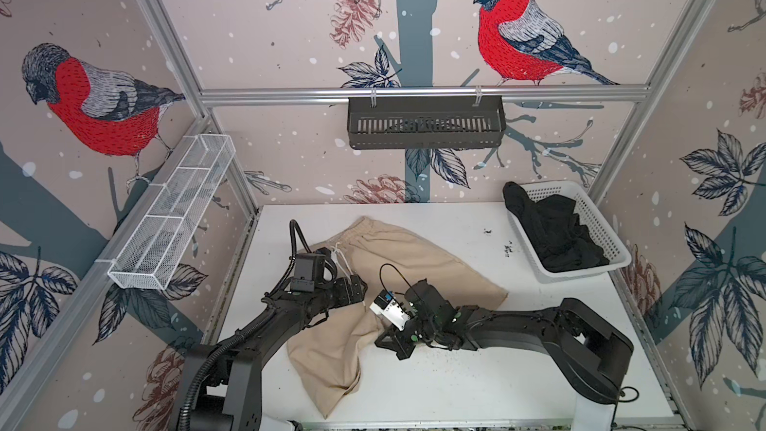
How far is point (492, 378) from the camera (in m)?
0.862
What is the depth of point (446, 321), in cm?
71.9
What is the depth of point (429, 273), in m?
1.047
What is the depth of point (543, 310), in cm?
55.6
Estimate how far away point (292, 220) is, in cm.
76.6
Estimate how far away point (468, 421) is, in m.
0.810
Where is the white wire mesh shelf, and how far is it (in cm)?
(178, 193), 82.7 cm
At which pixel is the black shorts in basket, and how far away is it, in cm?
(552, 224), 110.0 cm
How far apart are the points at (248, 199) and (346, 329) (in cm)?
60.5
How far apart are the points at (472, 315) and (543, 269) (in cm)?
36.4
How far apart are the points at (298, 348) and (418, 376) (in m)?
0.304
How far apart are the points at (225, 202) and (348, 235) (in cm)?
40.5
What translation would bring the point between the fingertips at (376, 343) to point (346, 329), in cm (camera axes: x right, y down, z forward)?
-8.3, -1.6, 7.2
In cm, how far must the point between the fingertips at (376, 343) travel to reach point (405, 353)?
11.2
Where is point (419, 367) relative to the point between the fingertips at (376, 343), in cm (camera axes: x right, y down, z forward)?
10.6, 6.8, 3.1
